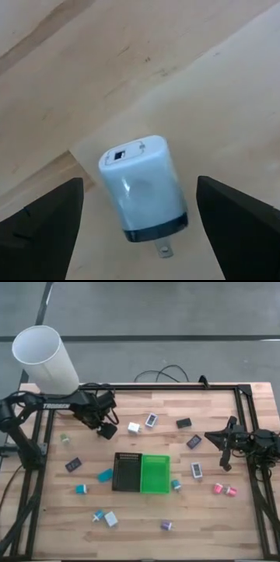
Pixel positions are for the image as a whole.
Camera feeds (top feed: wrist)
The Euclidean distance from the gripper fingertips to the white plug adapter at (145, 189) is 1.6 centimeters.
